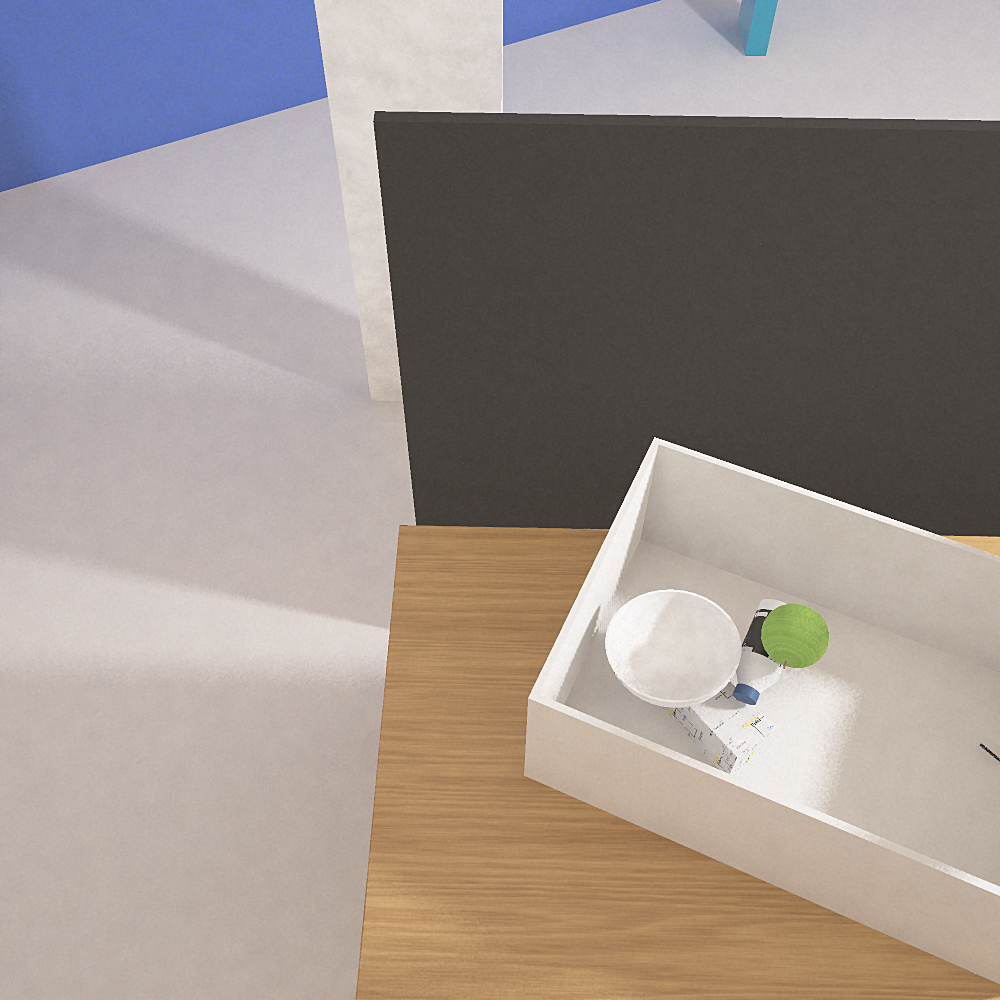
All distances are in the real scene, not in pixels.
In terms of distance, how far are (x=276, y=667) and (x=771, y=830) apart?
1.34m

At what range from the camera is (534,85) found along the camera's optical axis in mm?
3482

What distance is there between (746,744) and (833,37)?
10.181 ft

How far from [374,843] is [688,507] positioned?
0.59 m

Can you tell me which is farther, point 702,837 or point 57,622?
point 57,622

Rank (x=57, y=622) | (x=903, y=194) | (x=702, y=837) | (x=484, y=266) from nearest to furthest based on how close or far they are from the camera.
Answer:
(x=702, y=837) → (x=903, y=194) → (x=484, y=266) → (x=57, y=622)

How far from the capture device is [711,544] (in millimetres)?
1489

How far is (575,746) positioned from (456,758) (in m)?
0.21

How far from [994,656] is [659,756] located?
55.1 centimetres

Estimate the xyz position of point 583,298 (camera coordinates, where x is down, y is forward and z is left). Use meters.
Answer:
(-0.280, 1.504, -0.116)

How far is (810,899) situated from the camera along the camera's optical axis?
4.120 ft

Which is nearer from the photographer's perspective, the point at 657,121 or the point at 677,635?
the point at 657,121

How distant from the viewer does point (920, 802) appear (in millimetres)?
1326

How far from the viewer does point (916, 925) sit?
1.18 metres

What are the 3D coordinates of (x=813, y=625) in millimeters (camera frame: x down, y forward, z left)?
(145, 1251, -362)

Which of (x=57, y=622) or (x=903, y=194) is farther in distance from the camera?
(x=57, y=622)

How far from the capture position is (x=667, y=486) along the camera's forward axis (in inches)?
56.46

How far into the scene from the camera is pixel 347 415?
8.746ft

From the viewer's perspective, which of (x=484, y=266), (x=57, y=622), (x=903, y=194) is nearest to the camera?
(x=903, y=194)

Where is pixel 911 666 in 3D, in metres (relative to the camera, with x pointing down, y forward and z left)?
(0.221, 1.435, -0.545)

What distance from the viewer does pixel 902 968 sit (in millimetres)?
1217

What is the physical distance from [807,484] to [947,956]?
82.6 cm

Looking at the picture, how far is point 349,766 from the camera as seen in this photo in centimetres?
213.5
